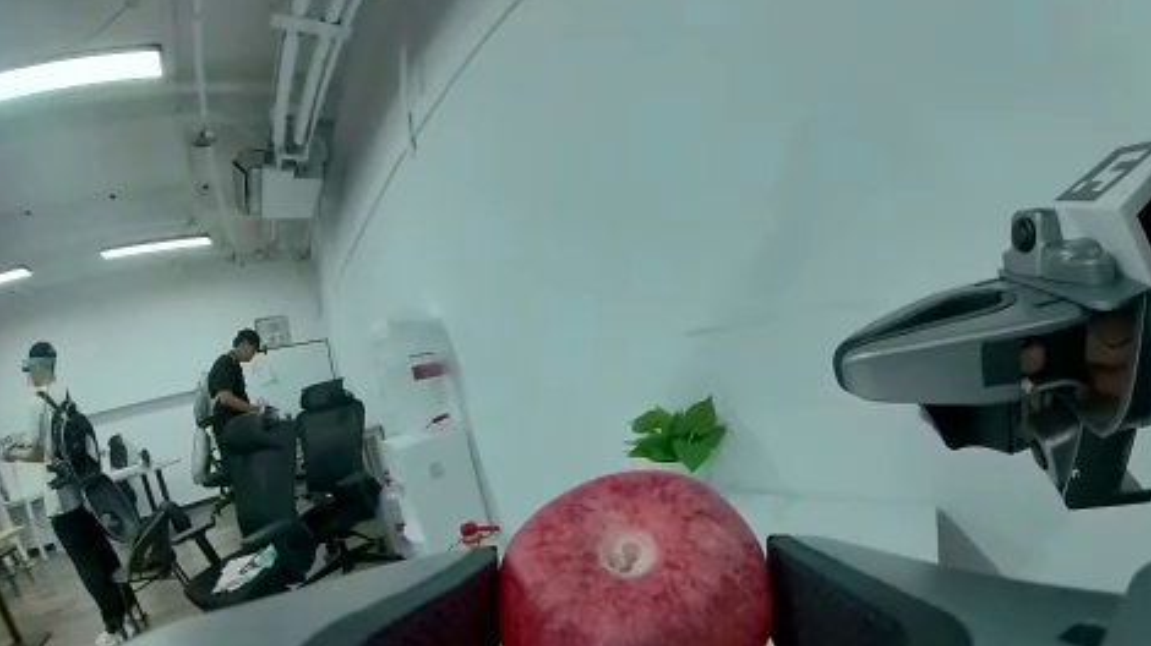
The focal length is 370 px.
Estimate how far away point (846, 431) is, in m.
0.529
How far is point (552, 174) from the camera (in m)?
0.870
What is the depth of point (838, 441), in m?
0.538
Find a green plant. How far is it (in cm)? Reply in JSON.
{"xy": [682, 434], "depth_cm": 63.7}
